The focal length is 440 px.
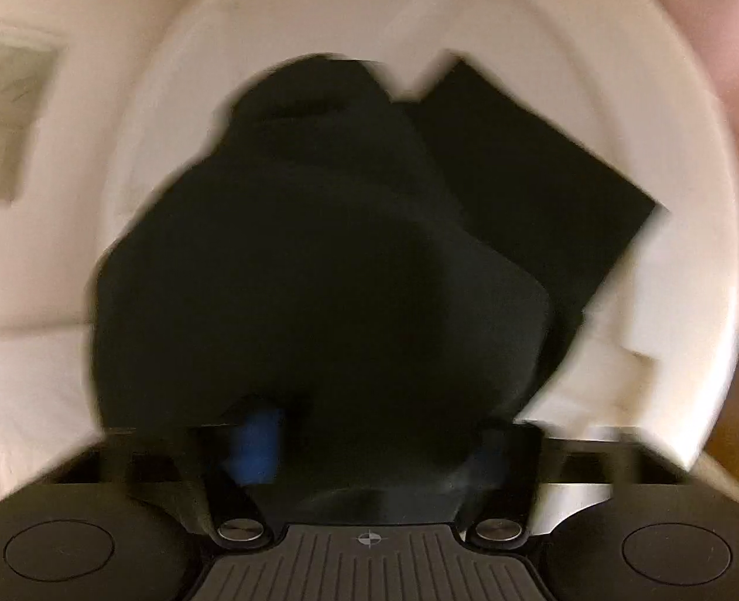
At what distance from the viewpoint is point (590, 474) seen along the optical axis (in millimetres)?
74

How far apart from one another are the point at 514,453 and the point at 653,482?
30 mm

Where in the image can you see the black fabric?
(534, 185)

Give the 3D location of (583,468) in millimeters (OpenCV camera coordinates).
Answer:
(43, 34, 76)

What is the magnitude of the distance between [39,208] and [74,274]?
3.75 inches

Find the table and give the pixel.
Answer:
(691, 156)

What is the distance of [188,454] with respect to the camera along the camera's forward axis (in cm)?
8.2

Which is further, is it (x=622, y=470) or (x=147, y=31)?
(x=147, y=31)

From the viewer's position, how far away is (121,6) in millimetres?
332

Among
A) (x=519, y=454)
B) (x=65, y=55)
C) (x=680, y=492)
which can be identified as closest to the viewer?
(x=680, y=492)

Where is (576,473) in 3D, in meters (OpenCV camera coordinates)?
(0.041, 0.034, 0.075)

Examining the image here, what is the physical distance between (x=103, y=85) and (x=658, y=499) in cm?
53.2

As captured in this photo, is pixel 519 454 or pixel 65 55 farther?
pixel 65 55

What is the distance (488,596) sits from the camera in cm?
4.5

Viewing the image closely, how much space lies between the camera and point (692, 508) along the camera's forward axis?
5.3 cm

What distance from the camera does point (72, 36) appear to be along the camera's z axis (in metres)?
0.314

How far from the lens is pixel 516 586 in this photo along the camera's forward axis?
0.046 metres

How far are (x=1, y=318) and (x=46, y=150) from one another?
0.204 meters

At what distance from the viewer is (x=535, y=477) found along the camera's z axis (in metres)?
0.073
